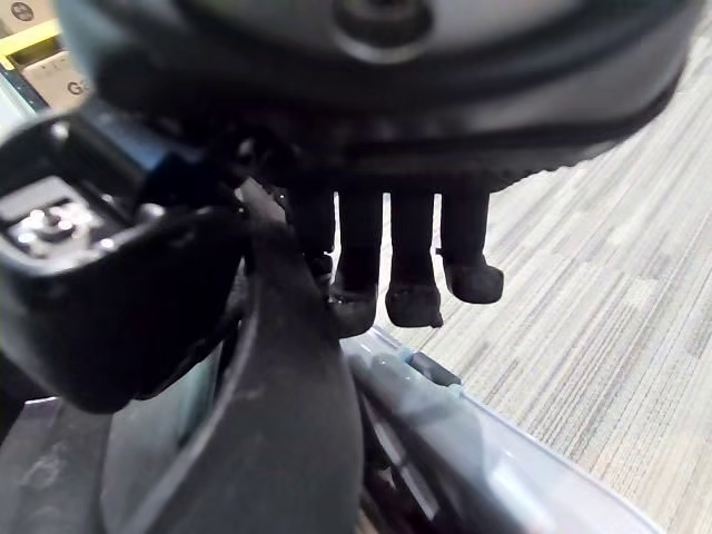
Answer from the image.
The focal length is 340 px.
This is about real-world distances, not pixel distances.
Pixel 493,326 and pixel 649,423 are 12 inches apart.
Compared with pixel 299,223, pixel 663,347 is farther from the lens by 20 inches.
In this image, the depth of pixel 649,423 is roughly 21 inches.
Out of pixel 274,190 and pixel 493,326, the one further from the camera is pixel 493,326.
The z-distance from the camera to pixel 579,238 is 33 inches.
